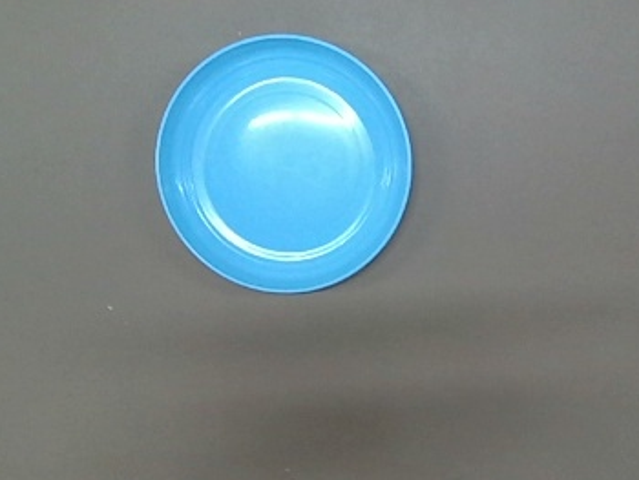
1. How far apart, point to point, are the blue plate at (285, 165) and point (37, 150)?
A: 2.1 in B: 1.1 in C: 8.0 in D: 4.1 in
C: 8.0 in
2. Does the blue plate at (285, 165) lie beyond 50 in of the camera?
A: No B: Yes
A: No
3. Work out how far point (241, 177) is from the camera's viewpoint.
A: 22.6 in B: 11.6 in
A: 22.6 in
